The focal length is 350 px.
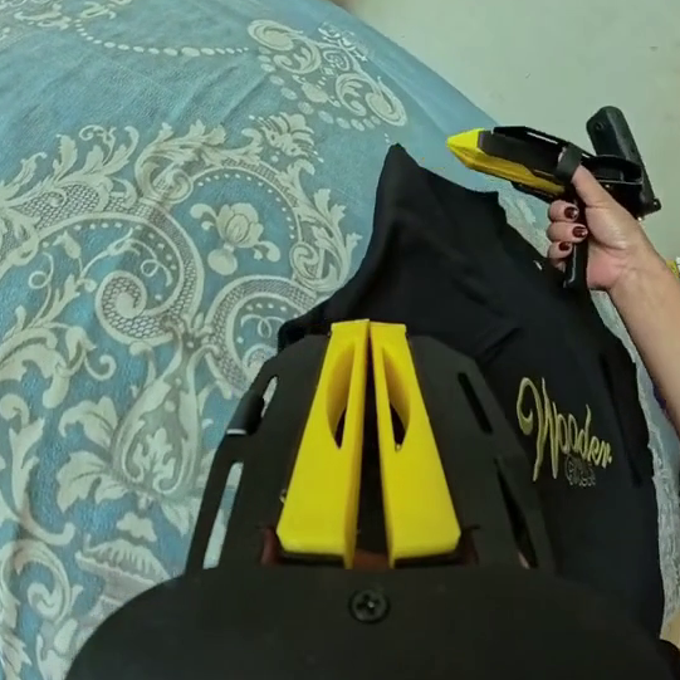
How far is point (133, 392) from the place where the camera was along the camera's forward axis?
0.176m

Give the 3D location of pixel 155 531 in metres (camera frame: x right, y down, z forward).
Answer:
(-0.096, 0.096, 0.151)

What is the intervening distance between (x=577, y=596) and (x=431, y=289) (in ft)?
1.035

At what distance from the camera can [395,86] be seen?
1.686ft

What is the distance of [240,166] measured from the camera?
0.277 m

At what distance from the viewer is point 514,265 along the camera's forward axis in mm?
470

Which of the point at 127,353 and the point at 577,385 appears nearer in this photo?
the point at 127,353

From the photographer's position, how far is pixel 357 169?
1.185 ft

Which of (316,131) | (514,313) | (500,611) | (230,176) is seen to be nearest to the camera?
(500,611)

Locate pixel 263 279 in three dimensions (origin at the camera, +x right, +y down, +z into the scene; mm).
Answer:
(-55, -43, 248)

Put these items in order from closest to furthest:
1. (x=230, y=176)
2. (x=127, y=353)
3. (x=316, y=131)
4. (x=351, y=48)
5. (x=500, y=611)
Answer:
(x=500, y=611) < (x=127, y=353) < (x=230, y=176) < (x=316, y=131) < (x=351, y=48)

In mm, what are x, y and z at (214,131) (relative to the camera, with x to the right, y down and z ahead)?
(-117, -187, 277)

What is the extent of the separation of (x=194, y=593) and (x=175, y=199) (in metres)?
0.254

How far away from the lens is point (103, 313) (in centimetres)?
17.9

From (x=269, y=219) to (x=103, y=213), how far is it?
0.127 meters

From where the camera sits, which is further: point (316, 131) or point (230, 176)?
point (316, 131)

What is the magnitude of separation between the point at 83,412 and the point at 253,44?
0.476 meters

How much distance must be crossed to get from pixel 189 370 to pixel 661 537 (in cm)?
92.0

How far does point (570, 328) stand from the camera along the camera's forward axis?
50.0 cm

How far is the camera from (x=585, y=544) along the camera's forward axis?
0.325m

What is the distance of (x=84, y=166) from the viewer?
200 mm

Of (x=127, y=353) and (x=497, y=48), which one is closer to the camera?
(x=127, y=353)

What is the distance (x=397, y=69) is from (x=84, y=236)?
640 mm
